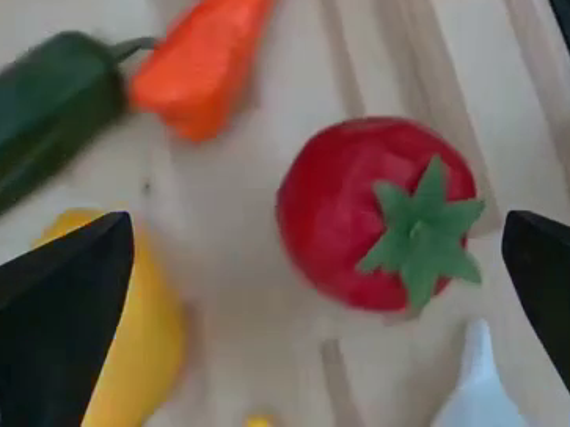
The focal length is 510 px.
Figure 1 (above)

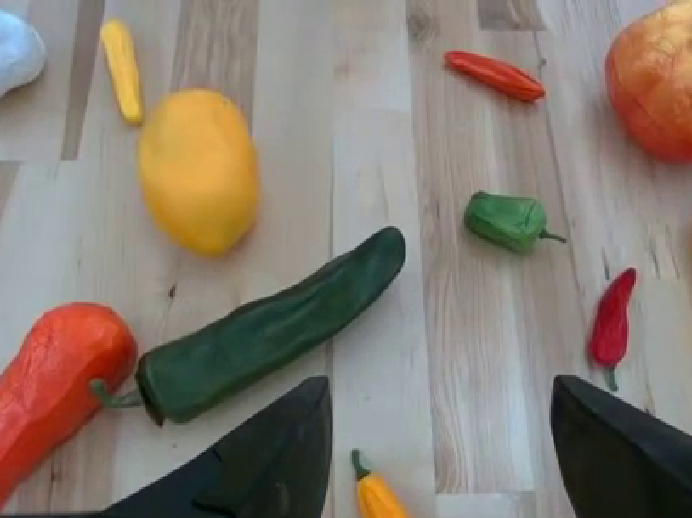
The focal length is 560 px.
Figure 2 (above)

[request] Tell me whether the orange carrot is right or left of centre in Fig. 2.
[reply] Left.
